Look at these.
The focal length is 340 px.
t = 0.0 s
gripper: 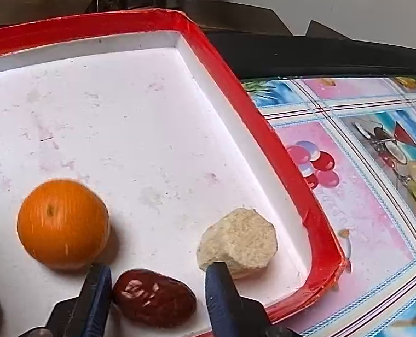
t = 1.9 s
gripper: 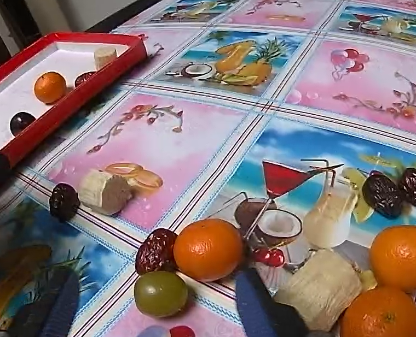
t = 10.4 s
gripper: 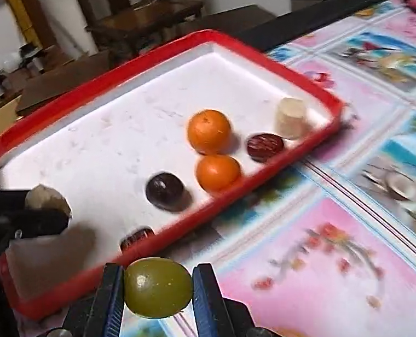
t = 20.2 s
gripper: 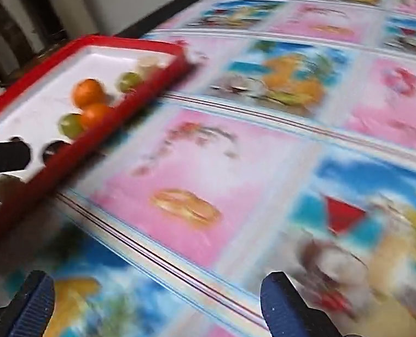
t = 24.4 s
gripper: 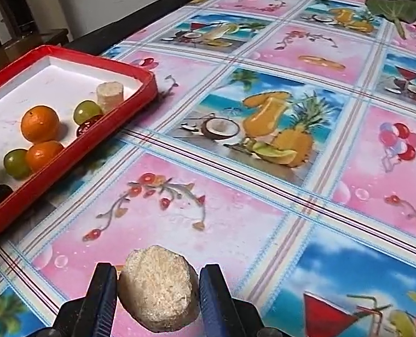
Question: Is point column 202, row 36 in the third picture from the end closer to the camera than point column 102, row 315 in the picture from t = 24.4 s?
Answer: No.

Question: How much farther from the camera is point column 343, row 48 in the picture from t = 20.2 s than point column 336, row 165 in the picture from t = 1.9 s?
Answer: 127 mm.

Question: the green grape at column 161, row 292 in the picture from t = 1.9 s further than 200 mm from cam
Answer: No.

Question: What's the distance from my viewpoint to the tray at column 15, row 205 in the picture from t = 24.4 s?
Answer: 216 mm.

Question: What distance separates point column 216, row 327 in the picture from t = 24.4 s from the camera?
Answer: 87 mm.

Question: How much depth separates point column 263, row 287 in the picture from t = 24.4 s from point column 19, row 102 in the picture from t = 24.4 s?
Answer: 165 mm.

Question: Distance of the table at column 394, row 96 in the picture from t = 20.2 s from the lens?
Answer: 266 mm.

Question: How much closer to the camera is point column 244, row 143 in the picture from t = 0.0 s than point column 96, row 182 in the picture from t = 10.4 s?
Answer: 90 mm.

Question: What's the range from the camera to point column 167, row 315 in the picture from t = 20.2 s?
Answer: 175 mm.

